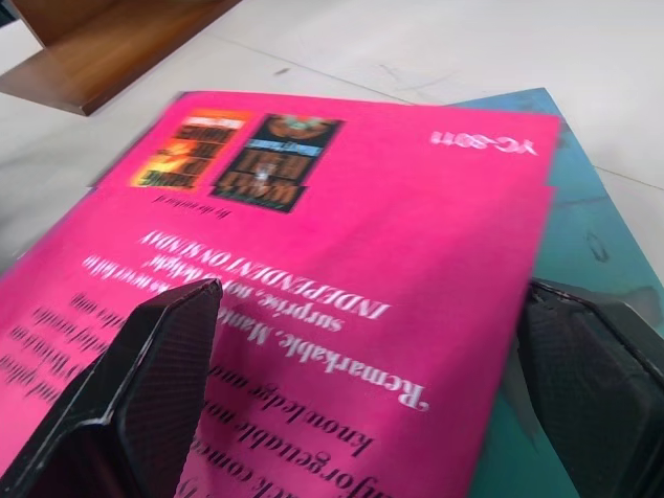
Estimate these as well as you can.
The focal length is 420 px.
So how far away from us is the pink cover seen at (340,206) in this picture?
Depth: 0.118 m.

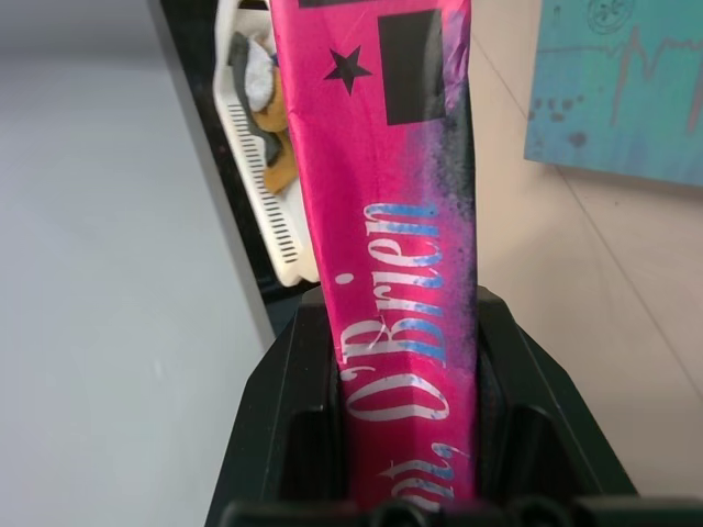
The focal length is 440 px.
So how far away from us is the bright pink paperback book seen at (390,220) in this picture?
Depth: 0.061 m.

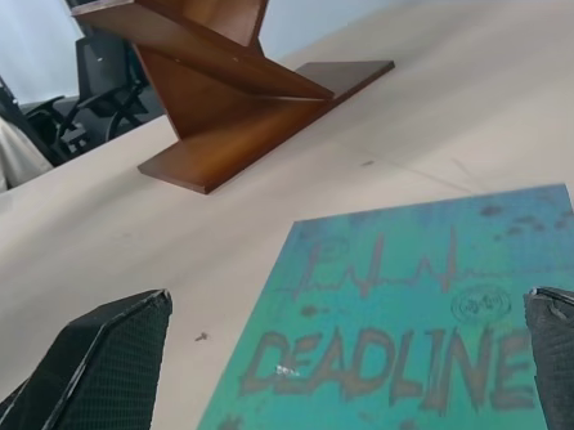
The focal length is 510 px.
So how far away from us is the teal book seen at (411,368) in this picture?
Depth: 0.198 m.

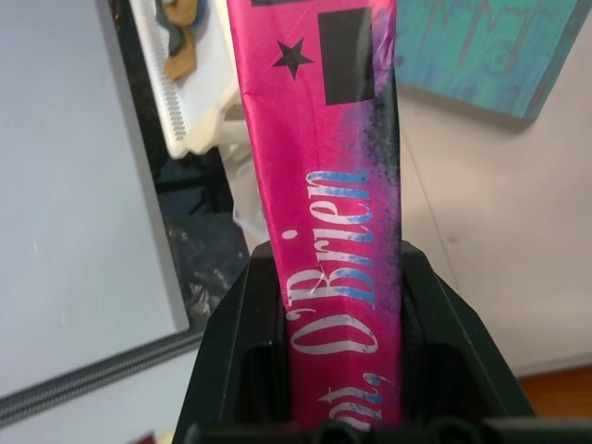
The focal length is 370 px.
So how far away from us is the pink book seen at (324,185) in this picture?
Depth: 0.062 m.

